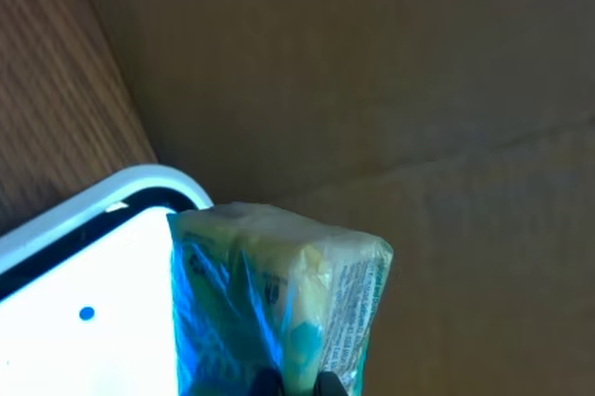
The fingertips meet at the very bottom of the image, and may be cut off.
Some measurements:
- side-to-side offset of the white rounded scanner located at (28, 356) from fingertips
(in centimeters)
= left by 7.8
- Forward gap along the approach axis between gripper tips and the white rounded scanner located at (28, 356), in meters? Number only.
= 0.024
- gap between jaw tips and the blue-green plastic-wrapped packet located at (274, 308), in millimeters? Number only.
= 23
